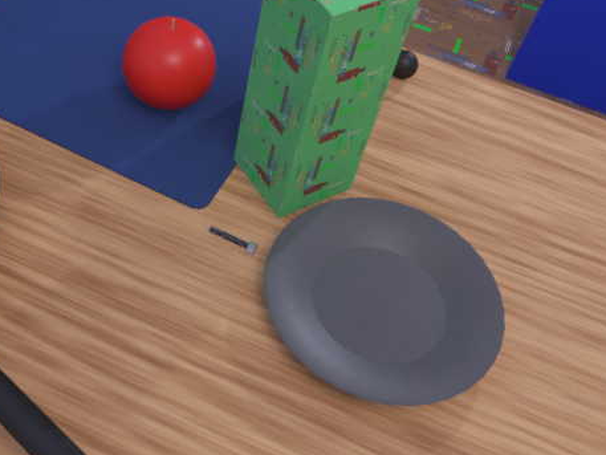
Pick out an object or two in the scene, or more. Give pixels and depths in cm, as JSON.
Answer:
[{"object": "plate", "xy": [383, 301], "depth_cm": 62.8}, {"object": "box", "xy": [321, 66], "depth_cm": 53.6}]

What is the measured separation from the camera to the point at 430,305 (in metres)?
0.634

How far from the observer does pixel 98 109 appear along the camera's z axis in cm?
69.6

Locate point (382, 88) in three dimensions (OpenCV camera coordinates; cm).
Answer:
(5.7, -10.0, 60.0)

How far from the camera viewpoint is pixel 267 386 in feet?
1.874

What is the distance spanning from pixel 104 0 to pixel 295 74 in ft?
1.030

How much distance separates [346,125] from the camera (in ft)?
2.004

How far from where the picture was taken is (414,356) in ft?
1.984

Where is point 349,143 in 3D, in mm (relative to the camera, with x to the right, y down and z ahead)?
(35, -64, 634)

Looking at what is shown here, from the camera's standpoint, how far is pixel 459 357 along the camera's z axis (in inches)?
23.71

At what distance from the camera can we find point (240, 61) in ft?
2.513

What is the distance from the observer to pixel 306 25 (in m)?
0.529
